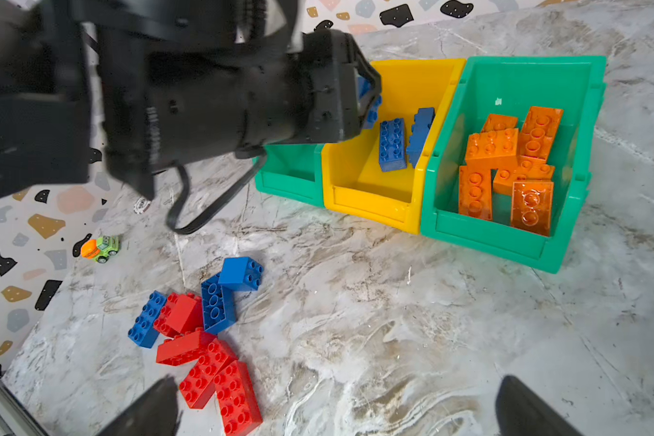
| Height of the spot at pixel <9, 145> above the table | 296 mm. |
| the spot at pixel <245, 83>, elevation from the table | 246 mm. |
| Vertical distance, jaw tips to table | 233 mm. |
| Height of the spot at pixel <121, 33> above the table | 296 mm. |
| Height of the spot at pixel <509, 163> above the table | 34 mm. |
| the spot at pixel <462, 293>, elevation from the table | 0 mm. |
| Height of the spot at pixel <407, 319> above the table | 0 mm. |
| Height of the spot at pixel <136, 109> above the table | 276 mm. |
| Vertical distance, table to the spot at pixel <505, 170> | 26 mm. |
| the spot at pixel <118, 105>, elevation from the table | 279 mm. |
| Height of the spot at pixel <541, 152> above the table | 21 mm. |
